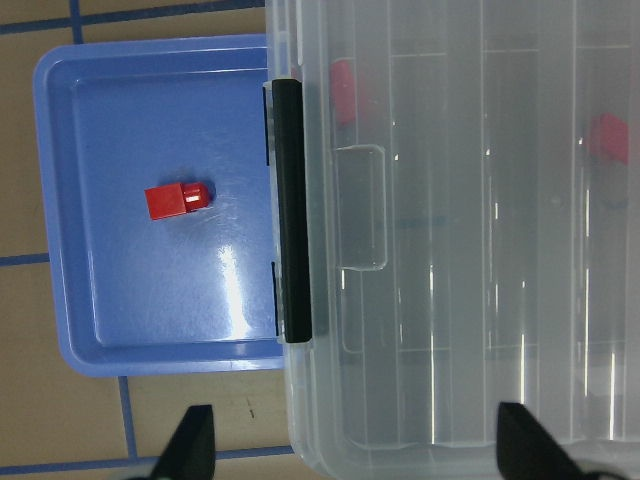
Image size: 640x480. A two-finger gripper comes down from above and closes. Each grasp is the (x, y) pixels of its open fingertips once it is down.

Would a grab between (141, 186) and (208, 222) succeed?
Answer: Yes

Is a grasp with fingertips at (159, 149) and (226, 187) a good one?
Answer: No

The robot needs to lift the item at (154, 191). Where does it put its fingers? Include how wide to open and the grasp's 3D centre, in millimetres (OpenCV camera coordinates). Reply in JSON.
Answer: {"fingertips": [[175, 174], [187, 224]], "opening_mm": 53, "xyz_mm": [-148, -42, 481]}

